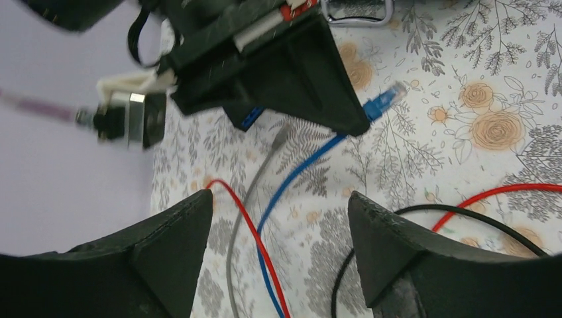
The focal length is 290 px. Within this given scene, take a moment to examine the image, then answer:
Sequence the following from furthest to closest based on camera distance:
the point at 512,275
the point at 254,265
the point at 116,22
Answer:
the point at 116,22
the point at 254,265
the point at 512,275

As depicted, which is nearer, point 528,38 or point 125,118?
point 125,118

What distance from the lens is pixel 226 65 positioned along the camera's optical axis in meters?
0.16

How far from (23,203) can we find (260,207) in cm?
36.9

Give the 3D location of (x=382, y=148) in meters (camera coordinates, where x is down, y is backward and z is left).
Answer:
(-0.017, -0.337, -0.118)

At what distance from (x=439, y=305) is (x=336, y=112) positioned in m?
0.14

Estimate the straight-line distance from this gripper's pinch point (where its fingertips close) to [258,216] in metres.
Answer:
0.28

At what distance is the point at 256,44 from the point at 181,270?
11.7cm

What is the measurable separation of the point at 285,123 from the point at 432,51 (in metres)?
0.21

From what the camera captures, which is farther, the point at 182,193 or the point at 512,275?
the point at 182,193

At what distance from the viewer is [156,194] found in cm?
59.1

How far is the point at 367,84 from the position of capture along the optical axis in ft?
1.20

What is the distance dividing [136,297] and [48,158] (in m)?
0.54

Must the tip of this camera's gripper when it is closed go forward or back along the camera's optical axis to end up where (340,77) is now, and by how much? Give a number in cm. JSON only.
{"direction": "forward", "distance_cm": 2.9}

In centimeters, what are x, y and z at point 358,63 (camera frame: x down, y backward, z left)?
(-13.2, -37.9, -10.1)

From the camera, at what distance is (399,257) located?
0.286 feet

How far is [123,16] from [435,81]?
0.69 metres

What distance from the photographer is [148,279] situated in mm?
83

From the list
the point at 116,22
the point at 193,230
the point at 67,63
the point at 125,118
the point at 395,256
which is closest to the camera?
the point at 395,256

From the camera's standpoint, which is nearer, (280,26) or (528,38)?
(280,26)

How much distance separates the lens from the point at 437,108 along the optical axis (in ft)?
1.02

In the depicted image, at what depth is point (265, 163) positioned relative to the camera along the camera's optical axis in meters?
0.43

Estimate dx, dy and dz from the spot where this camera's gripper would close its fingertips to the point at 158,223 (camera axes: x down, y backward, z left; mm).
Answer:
(3, 51, 41)

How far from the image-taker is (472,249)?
0.255ft

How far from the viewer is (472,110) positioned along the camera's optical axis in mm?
291

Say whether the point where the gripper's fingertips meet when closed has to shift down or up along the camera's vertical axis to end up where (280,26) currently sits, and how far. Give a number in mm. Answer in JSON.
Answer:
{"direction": "up", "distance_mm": 91}

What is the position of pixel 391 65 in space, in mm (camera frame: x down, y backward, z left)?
(-120, -352, -135)
